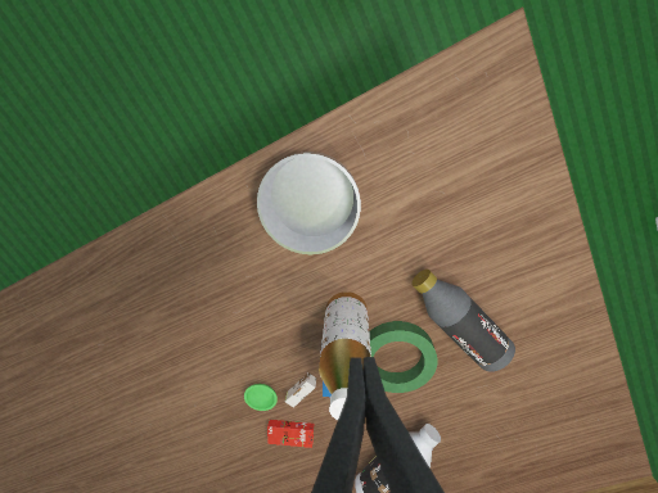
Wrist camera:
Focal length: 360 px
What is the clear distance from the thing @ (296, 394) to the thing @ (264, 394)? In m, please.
around 0.014 meters
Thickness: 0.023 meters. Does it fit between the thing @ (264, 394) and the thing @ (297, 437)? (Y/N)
Y
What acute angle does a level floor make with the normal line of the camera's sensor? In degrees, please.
around 68 degrees
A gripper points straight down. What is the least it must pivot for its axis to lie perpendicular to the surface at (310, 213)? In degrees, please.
around 0 degrees
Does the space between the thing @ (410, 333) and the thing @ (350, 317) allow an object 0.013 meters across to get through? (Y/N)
Y
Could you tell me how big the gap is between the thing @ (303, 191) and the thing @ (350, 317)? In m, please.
around 0.084 meters
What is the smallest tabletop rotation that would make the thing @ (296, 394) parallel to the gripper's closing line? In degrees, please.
around 49 degrees
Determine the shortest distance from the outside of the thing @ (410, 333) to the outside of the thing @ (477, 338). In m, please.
around 0.028 meters
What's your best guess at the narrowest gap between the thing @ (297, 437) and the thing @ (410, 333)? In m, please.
around 0.142 meters
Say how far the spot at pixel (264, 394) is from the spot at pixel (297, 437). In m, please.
around 0.094 meters
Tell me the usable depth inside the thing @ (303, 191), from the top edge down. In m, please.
around 0.045 meters
